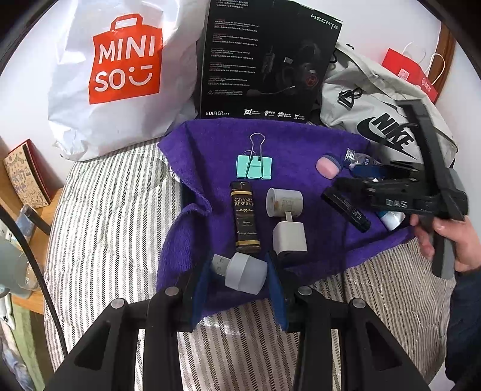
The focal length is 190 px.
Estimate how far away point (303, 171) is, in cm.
24.0
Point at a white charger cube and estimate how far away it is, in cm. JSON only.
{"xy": [289, 238], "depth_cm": 15.3}
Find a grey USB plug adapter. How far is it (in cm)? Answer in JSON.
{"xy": [242, 272], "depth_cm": 10.1}
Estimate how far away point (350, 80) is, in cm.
23.3
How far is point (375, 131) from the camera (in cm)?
25.6
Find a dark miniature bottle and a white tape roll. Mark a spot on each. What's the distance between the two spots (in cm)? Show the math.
Dark miniature bottle: at (245, 218), depth ≈ 17.7 cm
White tape roll: at (284, 202), depth ≈ 17.3 cm
Difference across the image ≈ 4.0 cm
Depth difference = 17.7 − 17.3 = 0.4 cm
Distance = √(difference across the image² + depth difference²) = √(4.0² + 0.4²) = 4.0 cm
